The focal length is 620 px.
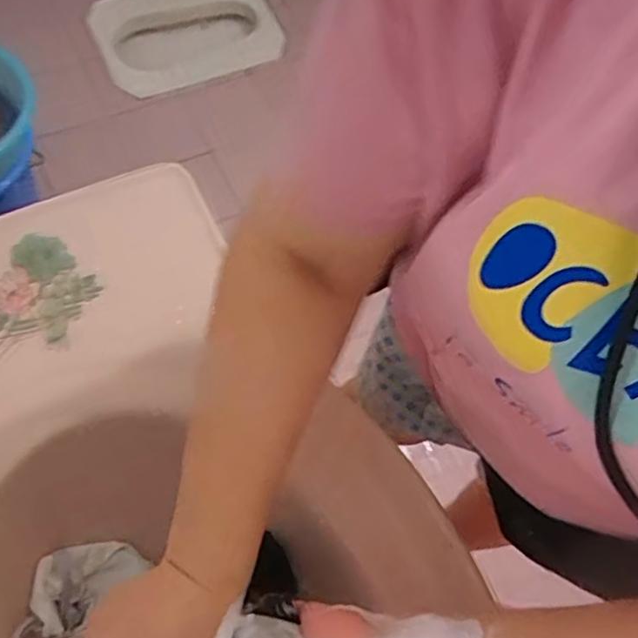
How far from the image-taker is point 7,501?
0.426 m

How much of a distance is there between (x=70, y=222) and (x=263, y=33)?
1.350 m

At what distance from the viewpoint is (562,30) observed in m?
0.214

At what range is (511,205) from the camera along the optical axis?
0.790ft

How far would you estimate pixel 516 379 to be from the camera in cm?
28.4

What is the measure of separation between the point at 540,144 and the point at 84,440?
1.220 ft

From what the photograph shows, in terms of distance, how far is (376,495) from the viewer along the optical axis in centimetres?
51.1

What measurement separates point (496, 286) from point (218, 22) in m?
1.671

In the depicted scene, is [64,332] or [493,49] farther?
[64,332]

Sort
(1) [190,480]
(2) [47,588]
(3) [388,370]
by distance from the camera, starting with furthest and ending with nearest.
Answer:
(3) [388,370] → (2) [47,588] → (1) [190,480]

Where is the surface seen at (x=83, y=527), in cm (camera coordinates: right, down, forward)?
(-19.7, 17.4, 47.9)

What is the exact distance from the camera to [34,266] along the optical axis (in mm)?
500

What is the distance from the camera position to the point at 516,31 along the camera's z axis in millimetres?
221

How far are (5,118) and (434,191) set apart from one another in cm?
109.1

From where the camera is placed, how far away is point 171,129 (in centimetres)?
149.7

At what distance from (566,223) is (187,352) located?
316 millimetres

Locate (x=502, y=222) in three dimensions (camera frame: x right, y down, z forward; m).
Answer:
(0.066, -0.034, 0.246)

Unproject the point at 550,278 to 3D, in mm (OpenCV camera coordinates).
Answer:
(82, -13, 241)

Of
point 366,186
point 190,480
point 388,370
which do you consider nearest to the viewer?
point 366,186

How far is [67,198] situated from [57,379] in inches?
6.54

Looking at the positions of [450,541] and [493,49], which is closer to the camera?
[493,49]

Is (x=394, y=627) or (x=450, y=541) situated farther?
(x=450, y=541)

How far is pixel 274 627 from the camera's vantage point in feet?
1.095
